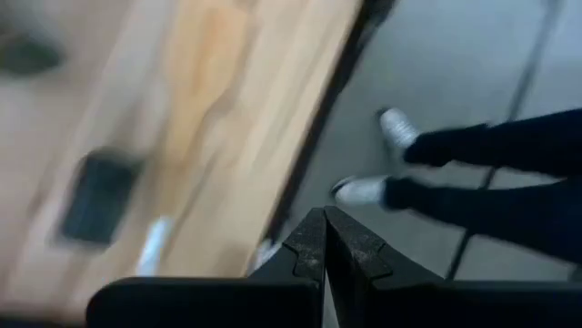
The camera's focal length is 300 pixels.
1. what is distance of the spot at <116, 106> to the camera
Approximately 9.6 inches.
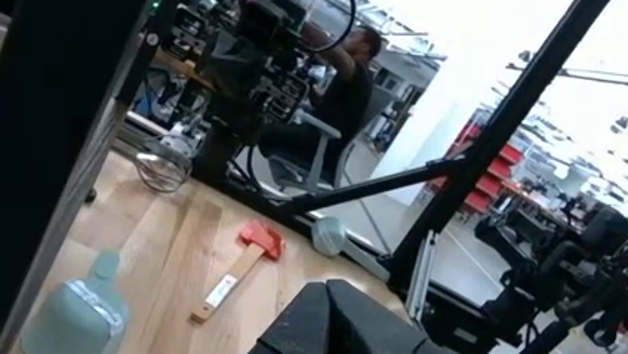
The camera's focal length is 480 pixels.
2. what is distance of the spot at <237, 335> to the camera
Approximately 16.3 inches.
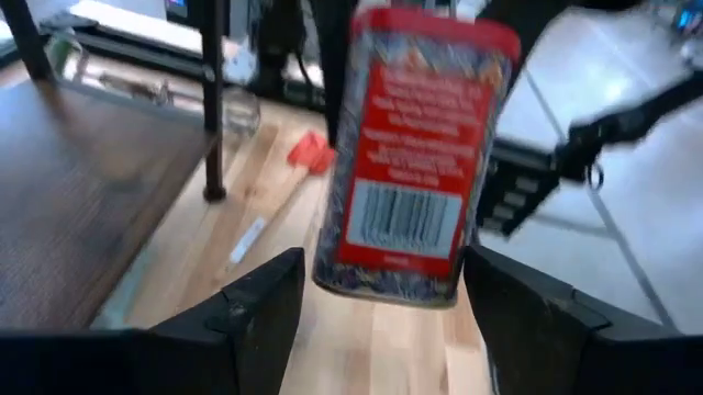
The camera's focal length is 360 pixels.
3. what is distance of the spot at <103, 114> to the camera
Approximately 14.1 inches.
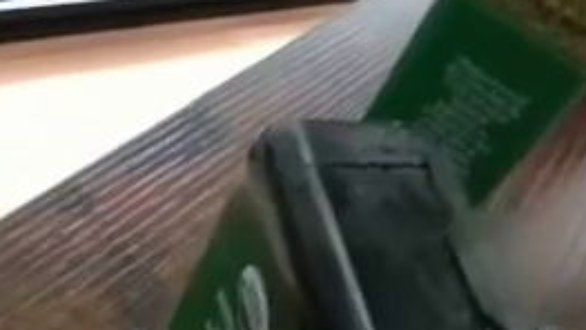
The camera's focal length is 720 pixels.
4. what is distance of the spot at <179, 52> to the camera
Approximately 15.4 inches.
